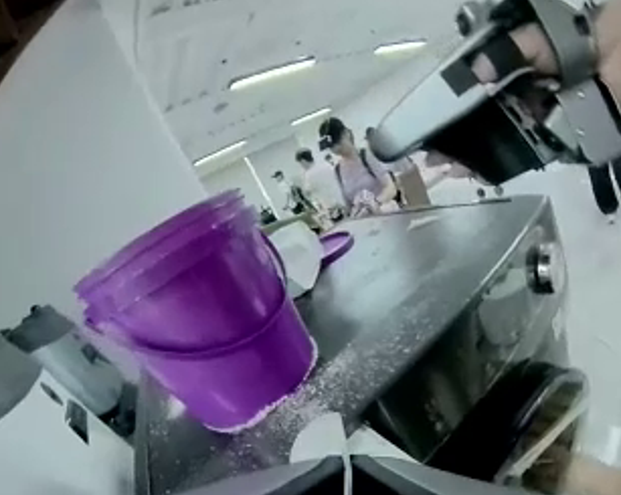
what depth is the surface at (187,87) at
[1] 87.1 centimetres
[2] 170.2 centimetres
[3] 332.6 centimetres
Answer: [3]
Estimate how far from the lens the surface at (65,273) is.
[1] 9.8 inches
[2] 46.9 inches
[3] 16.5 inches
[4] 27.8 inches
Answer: [2]
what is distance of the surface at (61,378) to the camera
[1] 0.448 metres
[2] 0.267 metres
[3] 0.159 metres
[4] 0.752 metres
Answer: [4]
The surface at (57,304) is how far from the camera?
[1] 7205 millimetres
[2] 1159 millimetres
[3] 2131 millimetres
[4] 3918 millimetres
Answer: [2]
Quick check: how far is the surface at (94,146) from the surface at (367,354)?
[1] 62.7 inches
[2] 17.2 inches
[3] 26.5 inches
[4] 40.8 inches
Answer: [1]
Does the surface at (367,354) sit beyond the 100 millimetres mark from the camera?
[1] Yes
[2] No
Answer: [1]
